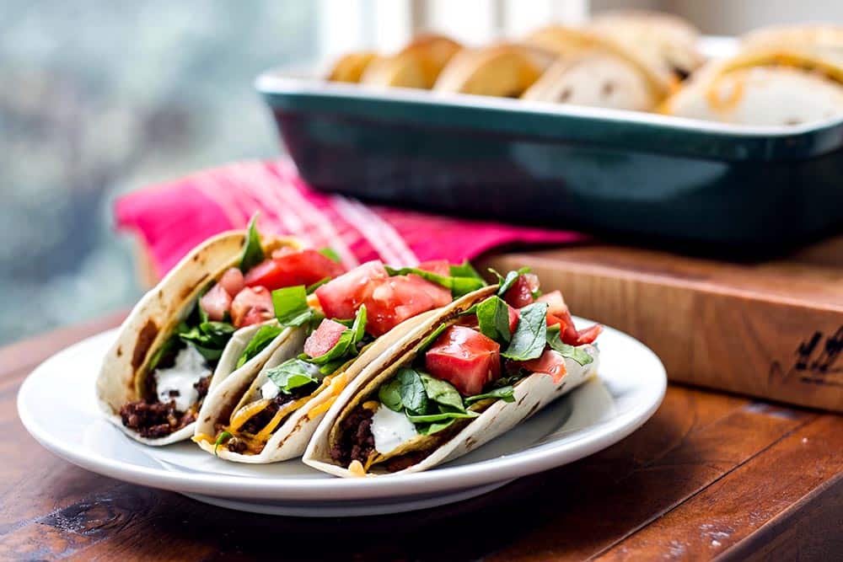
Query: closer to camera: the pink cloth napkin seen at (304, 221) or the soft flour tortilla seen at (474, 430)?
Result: the soft flour tortilla
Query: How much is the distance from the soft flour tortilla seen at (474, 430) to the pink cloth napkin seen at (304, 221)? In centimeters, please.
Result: 36.2 cm
